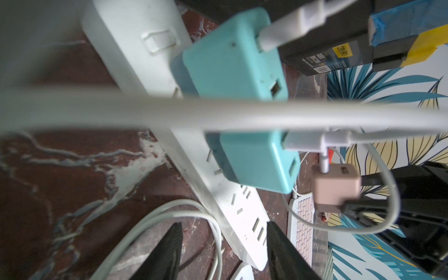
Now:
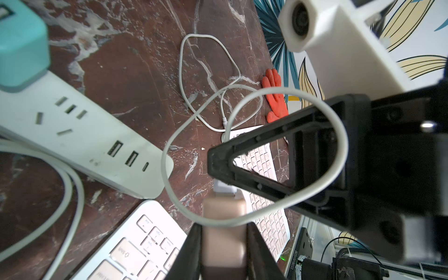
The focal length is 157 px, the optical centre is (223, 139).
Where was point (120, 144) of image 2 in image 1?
[258, 220]
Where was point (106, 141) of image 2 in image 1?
[253, 217]
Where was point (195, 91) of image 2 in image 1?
hidden
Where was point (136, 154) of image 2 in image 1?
[262, 229]
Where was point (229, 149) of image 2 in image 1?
moved
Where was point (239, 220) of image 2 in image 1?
moved
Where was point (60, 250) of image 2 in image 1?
out of view
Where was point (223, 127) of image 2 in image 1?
[291, 192]
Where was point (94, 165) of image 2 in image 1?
[245, 239]
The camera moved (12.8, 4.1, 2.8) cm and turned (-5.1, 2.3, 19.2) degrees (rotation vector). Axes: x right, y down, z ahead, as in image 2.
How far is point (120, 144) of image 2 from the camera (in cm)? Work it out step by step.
Match in image 1: (258, 220)
Lens distortion: small, but non-square pixels can throw off triangulation
Depth by eye ≈ 12.6 cm
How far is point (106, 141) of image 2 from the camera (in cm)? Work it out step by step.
Match in image 1: (253, 217)
Lens distortion: small, but non-square pixels can throw off triangulation
Depth by eye ≈ 11.9 cm
